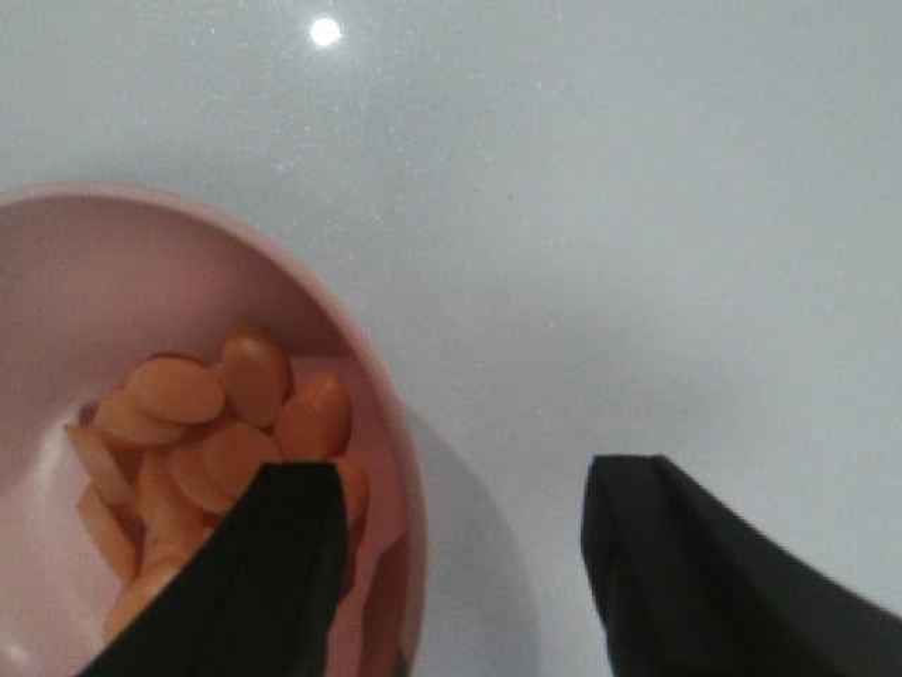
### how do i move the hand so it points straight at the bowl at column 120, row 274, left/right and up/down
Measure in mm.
Left 77 millimetres and up 26 millimetres.

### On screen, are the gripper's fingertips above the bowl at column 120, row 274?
No.

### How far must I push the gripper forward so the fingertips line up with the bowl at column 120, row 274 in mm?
53 millimetres.

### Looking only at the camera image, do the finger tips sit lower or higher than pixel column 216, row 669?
Higher.

